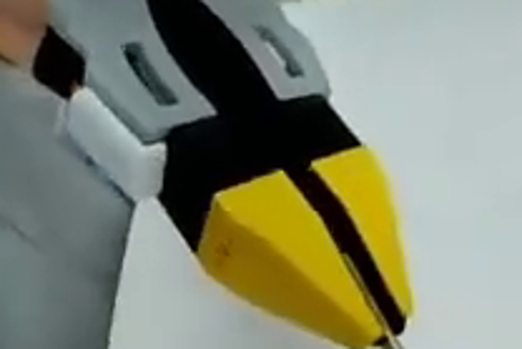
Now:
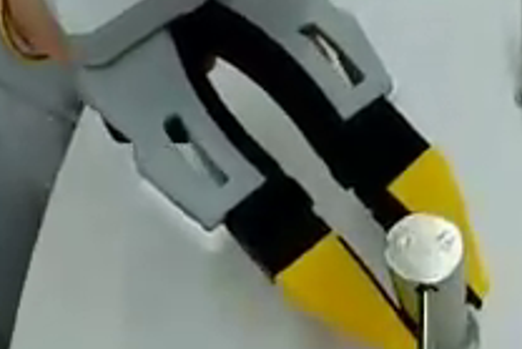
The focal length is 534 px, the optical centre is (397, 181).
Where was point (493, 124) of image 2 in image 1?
out of view
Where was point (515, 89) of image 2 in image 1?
out of view
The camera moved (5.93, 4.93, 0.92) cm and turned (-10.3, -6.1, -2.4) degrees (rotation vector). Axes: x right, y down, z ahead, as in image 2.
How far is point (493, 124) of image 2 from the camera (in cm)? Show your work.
In image 1: out of view, so can't triangulate
Depth ≈ 23.1 cm
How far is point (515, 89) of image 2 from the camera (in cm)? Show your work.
In image 1: out of view, so can't triangulate
Depth ≈ 24.2 cm
